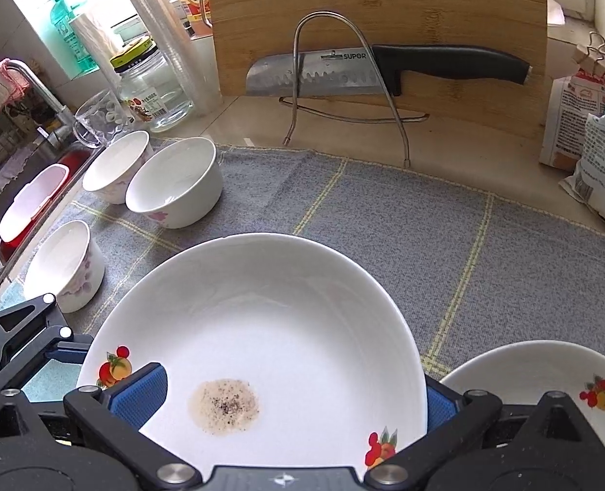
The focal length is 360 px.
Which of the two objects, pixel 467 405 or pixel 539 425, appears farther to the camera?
pixel 467 405

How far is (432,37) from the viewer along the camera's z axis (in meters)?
0.247

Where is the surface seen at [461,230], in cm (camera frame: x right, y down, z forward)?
(12.6, -1.4, 26.7)

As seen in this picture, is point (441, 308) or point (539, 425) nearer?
point (539, 425)

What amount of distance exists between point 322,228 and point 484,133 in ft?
0.659

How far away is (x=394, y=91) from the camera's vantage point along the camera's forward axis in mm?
285

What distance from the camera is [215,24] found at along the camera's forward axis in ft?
1.178

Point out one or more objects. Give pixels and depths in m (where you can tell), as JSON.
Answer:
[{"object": "plate", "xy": [286, 331], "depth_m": 0.156}, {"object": "sink", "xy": [5, 214]}, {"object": "wire rack", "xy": [345, 78]}, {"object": "cutting board", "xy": [393, 15], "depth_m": 0.254}]

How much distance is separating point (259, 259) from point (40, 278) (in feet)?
1.100

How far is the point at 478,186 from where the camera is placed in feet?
0.948

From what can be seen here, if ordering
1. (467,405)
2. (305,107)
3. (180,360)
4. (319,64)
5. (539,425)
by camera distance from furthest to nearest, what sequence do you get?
(305,107)
(319,64)
(180,360)
(467,405)
(539,425)

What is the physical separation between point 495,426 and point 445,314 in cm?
16.3

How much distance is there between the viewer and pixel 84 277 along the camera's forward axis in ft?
1.031

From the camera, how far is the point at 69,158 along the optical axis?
0.665 meters

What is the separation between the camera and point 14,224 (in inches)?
23.30

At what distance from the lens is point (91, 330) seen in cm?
31.7

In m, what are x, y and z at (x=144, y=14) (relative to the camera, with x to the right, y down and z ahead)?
(-0.205, -0.321, 0.382)

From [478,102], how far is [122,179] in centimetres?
37.8
